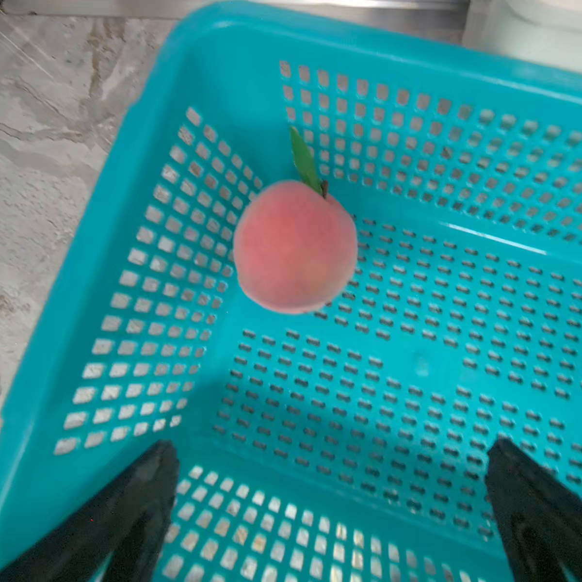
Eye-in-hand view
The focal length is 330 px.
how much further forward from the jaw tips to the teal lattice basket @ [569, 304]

~12.5 cm

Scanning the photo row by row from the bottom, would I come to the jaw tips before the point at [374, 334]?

yes

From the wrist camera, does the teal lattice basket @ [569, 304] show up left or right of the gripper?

right

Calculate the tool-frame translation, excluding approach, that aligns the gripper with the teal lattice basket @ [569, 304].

right: 15.9 cm, down: 2.7 cm

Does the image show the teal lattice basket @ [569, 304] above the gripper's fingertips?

yes

